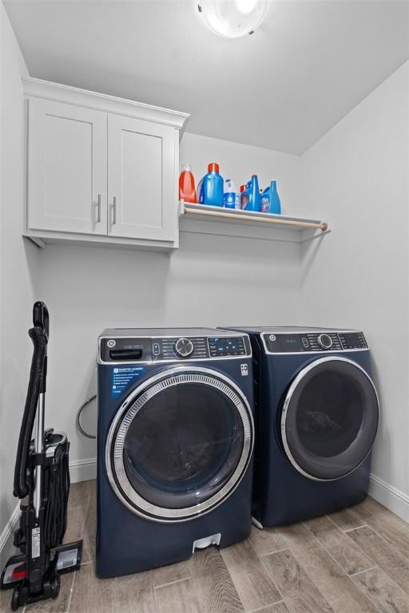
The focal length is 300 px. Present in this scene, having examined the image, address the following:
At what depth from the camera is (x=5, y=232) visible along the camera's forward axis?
1334 mm

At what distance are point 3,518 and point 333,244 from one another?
2.43 meters

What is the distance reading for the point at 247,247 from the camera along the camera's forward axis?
2426 millimetres

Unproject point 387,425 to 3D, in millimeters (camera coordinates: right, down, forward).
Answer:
(1051, 683, 1738)

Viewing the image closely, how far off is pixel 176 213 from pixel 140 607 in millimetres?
1845

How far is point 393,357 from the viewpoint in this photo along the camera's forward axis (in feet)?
5.60

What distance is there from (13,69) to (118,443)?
1.80 metres

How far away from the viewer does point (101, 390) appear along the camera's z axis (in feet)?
3.88

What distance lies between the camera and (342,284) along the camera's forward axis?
2.11m

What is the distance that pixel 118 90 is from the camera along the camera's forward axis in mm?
1879

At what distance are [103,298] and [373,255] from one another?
176 centimetres

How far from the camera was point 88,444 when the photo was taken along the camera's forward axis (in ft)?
6.57

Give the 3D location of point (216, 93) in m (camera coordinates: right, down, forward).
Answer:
(0.07, -1.34, 1.91)

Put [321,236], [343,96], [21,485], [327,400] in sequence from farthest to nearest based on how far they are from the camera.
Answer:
1. [321,236]
2. [343,96]
3. [327,400]
4. [21,485]

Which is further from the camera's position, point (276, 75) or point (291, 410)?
point (276, 75)

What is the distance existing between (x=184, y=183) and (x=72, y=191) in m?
0.73

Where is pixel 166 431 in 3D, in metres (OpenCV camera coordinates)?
(-0.16, 0.53, 1.28)

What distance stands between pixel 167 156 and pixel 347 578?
2.27m

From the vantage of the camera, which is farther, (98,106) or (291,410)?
(98,106)

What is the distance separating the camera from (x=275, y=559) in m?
1.32

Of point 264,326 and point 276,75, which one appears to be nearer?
point 276,75

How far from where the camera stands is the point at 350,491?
1.64 meters

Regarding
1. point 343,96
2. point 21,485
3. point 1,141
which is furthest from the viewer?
point 343,96
